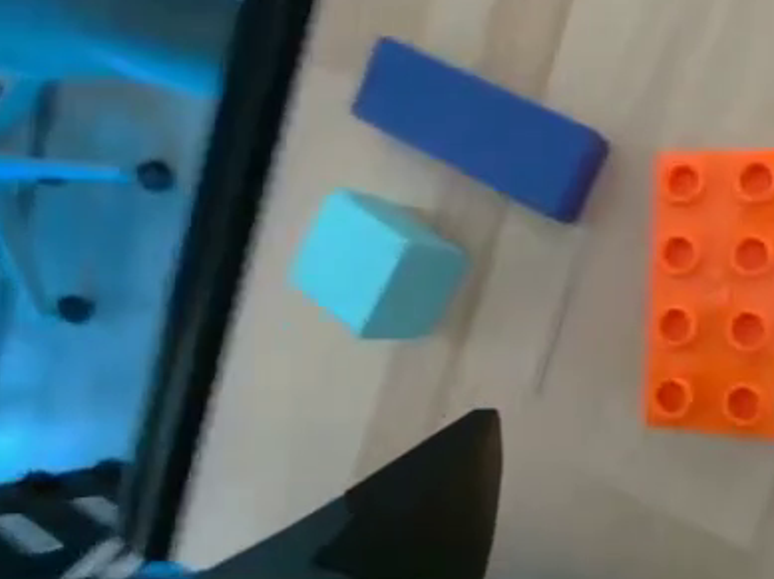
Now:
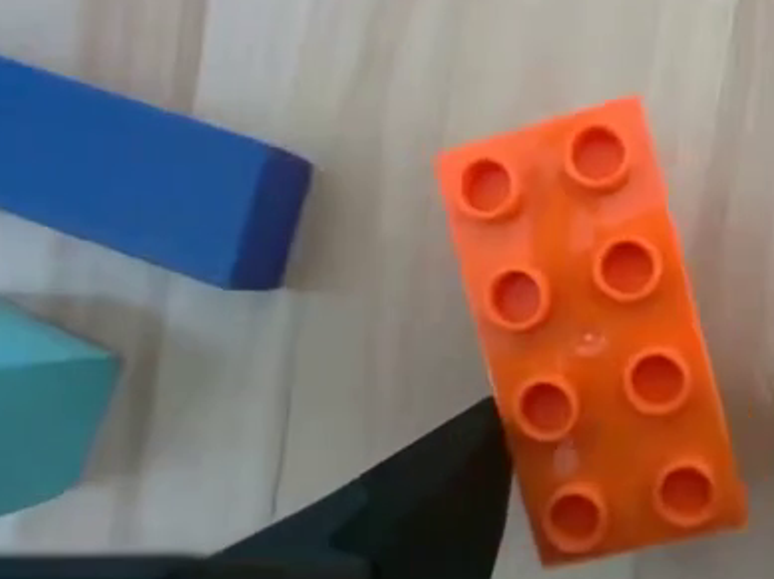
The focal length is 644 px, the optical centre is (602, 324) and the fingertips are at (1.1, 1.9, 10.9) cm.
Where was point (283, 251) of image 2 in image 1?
[582, 198]
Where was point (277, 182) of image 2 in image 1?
[584, 151]
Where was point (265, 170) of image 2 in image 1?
[578, 142]
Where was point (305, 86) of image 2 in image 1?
[615, 88]
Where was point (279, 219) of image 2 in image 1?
[581, 177]
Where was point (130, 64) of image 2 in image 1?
[512, 63]
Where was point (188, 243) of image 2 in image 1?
[525, 182]
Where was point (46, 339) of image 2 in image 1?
[434, 237]
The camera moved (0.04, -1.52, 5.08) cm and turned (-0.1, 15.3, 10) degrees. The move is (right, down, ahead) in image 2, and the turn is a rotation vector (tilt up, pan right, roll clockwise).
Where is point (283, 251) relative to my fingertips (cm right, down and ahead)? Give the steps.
Same point in image 1: (582, 198)
Lens distortion: small
With the camera's turn undone = (582, 198) rotated by (0.1, -15.3, -10) degrees = (382, 212)
Shift in x = 382 - 283 = 99 px
Pixels from centre = 382 - 602 = -220 px
Depth = (focal length · move right - pixels from centre · move ahead) / shift = (644 · 0.04 - (-220) · 5.08) / 99 = (25.76 - (-1117.6)) / 99 = 1143.36 / 99 = 11.5 cm
Right of the camera = (x - centre x) · depth / focal length = (283 - 602) · 11.5 / 644 = -5.7 cm
Down from the camera = (y - centre y) · depth / focal length = (251 - 324) · 11.5 / 644 = -1.3 cm
Offset = (right, down, depth) - fingertips = (-5.7, -1.3, 11.5) - (1.1, 1.9, 10.9) = (-6.8, -3.2, 0.6) cm
If I closed now, would that point be between the fingertips? no
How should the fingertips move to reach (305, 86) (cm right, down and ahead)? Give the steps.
Same point in image 1: (615, 88)
Lens distortion: small
With the camera's turn undone = (615, 88) rotated by (0.1, -15.3, -10) degrees = (397, 94)
Shift in x = 397 - 305 = 92 px
Pixels from centre = 397 - 602 = -205 px
Depth = (focal length · move right - pixels from centre · move ahead) / shift = (644 · 0.04 - (-205) · 5.08) / 92 = (25.76 - (-1041.4)) / 92 = 1067.16 / 92 = 11.6 cm
Right of the camera = (x - centre x) · depth / focal length = (305 - 602) · 11.6 / 644 = -5.3 cm
Down from the camera = (y - centre y) · depth / focal length = (86 - 324) · 11.6 / 644 = -4.3 cm
Offset = (right, down, depth) - fingertips = (-5.3, -4.3, 11.6) - (1.1, 1.9, 10.9) = (-6.4, -6.2, 0.7) cm
If I closed now, would that point be between the fingertips? no
